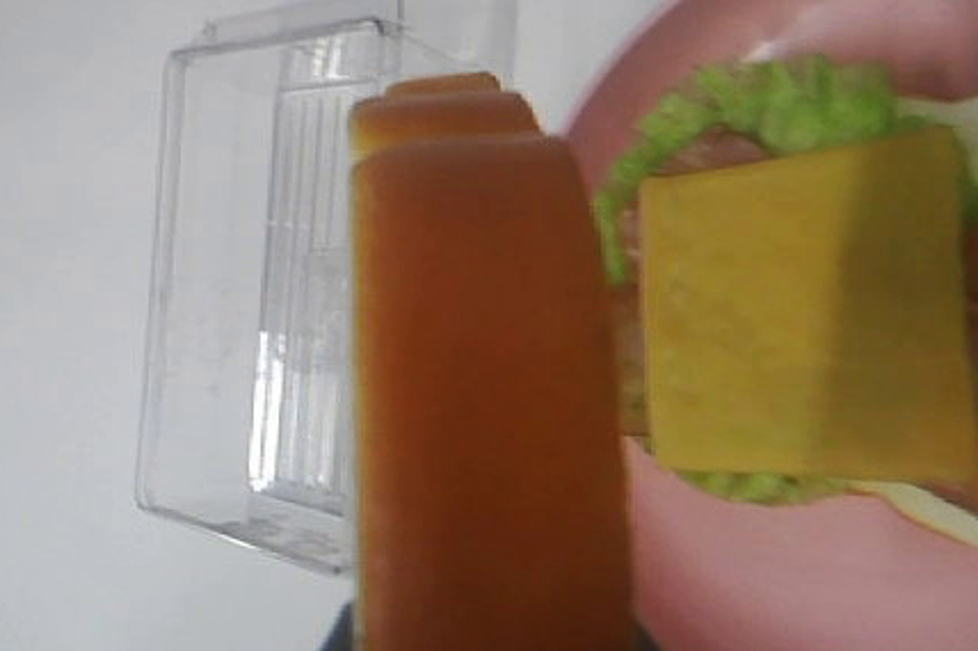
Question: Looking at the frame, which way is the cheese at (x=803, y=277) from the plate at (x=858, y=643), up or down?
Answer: up

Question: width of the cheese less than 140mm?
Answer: yep

